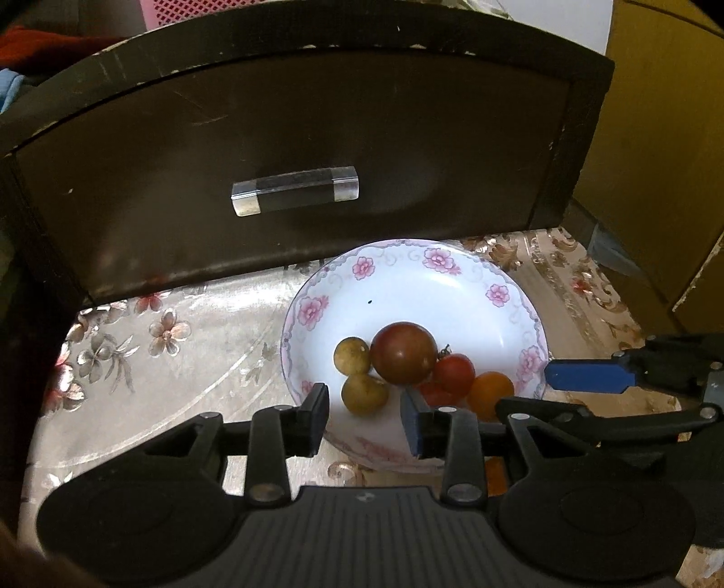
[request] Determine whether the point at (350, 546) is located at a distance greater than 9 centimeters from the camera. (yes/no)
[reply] no
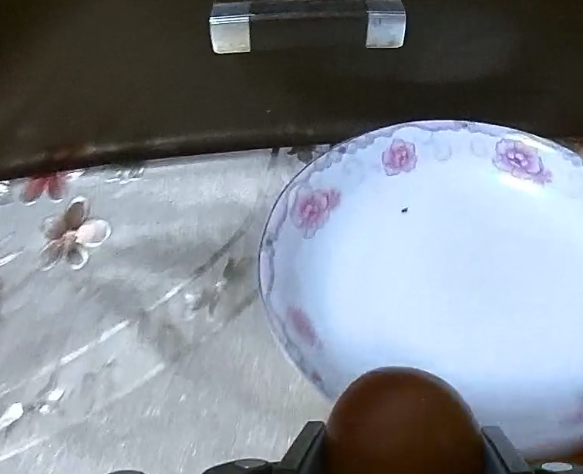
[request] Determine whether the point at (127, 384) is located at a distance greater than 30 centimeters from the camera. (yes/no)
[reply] no
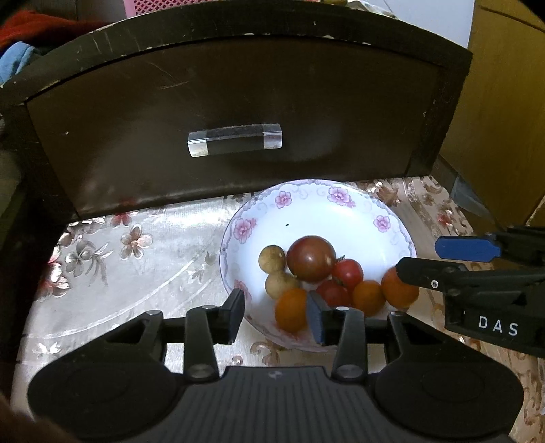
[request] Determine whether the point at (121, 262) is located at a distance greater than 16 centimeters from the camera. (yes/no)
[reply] yes
